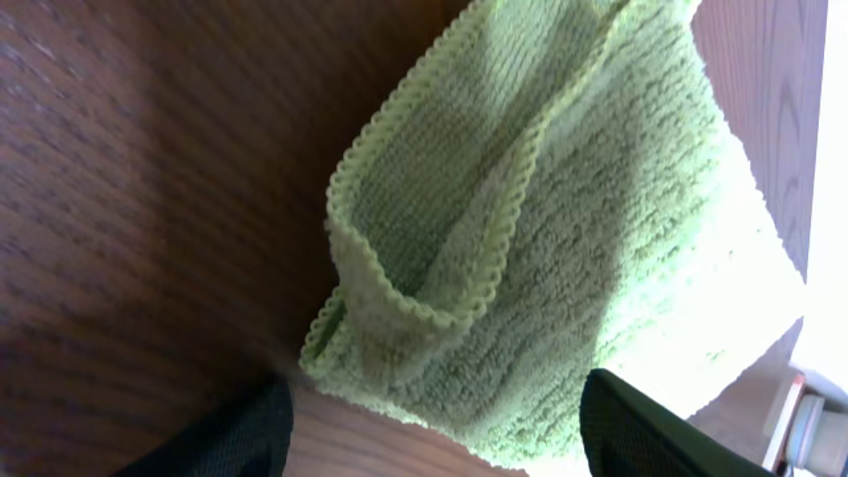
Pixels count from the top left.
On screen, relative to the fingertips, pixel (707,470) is lower.
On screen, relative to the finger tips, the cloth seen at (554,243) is higher.
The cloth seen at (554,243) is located 4.3 centimetres from the end effector's fingertips.
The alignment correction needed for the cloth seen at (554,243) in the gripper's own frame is 2.7 centimetres to the right and 3.2 centimetres up.
